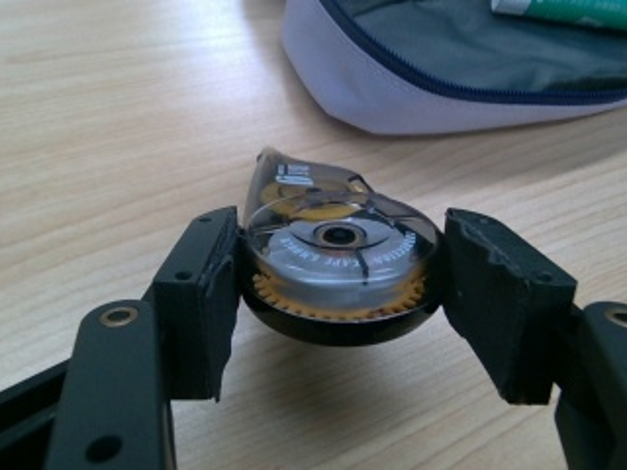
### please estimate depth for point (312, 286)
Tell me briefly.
3.3 inches.

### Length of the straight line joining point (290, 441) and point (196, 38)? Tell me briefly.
They're about 7.5 inches apart.

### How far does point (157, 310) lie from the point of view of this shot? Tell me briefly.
Somewhere near 2.8 inches.

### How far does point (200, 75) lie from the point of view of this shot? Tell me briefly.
Depth: 7.8 inches.

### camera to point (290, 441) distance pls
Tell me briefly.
Estimated at 4.8 inches.

